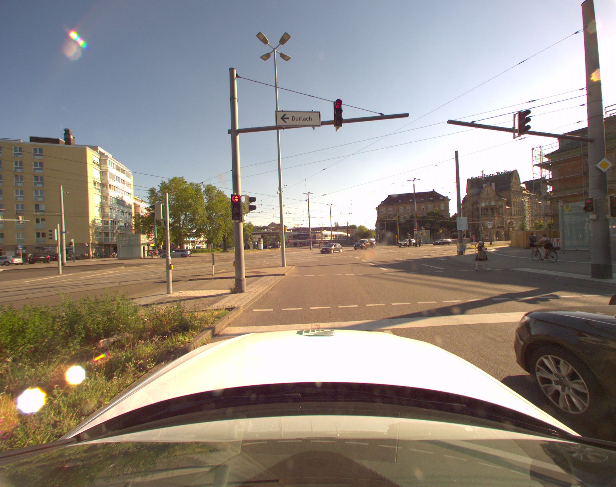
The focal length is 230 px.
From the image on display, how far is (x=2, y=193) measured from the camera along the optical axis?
4544cm

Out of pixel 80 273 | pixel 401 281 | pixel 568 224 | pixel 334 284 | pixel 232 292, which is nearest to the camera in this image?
pixel 232 292

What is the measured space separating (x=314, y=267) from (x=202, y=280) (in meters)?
6.95

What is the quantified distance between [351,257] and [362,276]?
13.1 metres

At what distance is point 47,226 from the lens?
45.1m

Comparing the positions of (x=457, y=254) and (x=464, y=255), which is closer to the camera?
(x=464, y=255)

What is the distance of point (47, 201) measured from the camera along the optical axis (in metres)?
45.1

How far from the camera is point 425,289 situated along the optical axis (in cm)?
751

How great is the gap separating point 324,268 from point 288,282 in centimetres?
526

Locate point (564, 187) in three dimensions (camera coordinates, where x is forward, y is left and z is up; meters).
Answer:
(26.72, -29.21, 6.24)

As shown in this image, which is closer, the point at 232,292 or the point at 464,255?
the point at 232,292

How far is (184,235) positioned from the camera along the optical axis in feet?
209

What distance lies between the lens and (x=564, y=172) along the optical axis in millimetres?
26680

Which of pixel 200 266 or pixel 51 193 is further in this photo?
pixel 51 193

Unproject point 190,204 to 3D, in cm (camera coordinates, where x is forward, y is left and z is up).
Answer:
(5538, 2925, 892)

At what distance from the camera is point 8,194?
43498mm

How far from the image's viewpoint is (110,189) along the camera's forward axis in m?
52.9

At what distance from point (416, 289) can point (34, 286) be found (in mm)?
17037

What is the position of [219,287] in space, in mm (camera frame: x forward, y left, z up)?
(8677, 3508, -1687)

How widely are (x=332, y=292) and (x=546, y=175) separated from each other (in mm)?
35352

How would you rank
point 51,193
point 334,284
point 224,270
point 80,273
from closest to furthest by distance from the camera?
point 334,284 < point 224,270 < point 80,273 < point 51,193

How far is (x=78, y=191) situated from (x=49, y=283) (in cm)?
4955

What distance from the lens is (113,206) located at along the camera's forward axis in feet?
177
